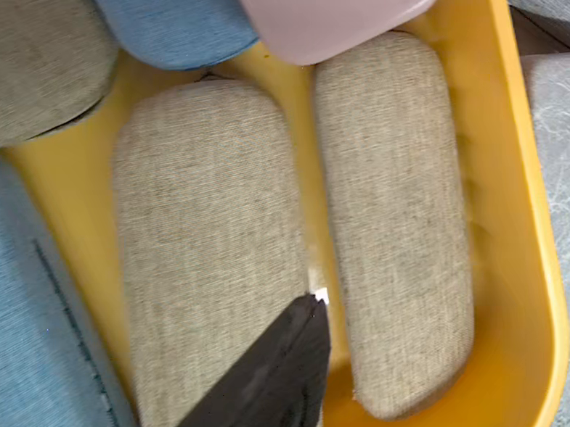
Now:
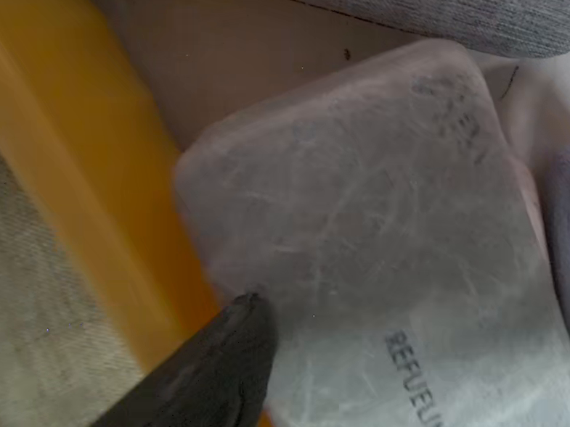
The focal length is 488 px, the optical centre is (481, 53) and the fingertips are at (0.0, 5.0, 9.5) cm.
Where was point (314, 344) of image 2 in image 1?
[565, 162]
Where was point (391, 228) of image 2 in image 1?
out of view
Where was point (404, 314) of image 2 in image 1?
out of view
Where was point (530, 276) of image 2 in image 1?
out of view
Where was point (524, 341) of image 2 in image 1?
out of view
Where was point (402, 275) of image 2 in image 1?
out of view
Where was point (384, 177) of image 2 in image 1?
out of view
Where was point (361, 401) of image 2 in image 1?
out of view
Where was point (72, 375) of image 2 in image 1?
[412, 172]
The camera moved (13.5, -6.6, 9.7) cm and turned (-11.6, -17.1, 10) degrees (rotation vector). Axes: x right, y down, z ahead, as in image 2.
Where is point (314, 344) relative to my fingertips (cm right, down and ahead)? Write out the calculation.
In image 1: (565, 162)
Lens distortion: small
With the camera's turn undone = (565, 162) rotated by (11.6, 17.1, -10) degrees = (735, 36)
Disparity in x = 735 - 314 = 421 px
Pixels from centre = 735 - 481 = 254 px
Depth = (focal length * move right - pixels from centre * move ahead) / disparity = (488 * 13.5 - 254 * 9.7) / 421 = (6588 - 2463.8) / 421 = 4124.2 / 421 = 9.8 cm
Right of the camera ≈ -3.4 cm
Down from the camera ≈ 5.5 cm
Offset = (right, down, depth) - fingertips = (-3.4, 5.5, 9.8) - (0.0, 5.0, 9.5) = (-3.4, 0.5, 0.3) cm
Would the fingertips close on that exact spot? maybe
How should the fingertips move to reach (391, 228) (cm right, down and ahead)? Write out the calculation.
In image 1: out of view, so can't triangulate
Depth by eye ≈ 10.2 cm
Right of the camera ≈ -1.9 cm
Down from the camera ≈ 3.4 cm
Offset = (right, down, depth) - fingertips = (-1.9, 3.4, 10.2) - (0.0, 5.0, 9.5) = (-1.9, -1.6, 0.7) cm
Would the fingertips close on that exact spot? maybe
